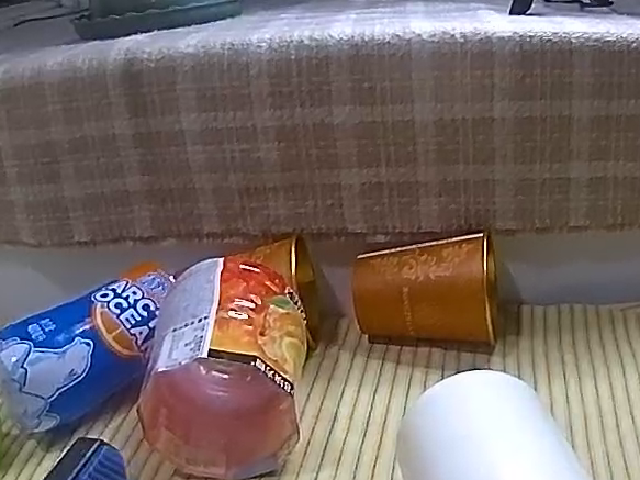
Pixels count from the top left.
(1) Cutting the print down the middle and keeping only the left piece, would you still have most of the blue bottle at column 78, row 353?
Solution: yes
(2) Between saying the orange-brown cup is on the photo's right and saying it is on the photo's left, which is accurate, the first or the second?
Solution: the first
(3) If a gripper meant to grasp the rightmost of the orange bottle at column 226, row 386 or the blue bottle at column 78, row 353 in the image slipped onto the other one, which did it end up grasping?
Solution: the blue bottle
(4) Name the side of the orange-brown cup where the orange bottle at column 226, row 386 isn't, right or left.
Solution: right
